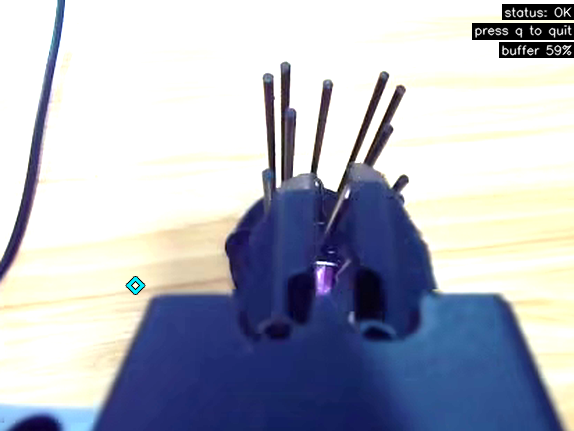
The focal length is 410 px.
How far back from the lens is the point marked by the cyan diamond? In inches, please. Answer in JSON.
{"result_in": 12.3}
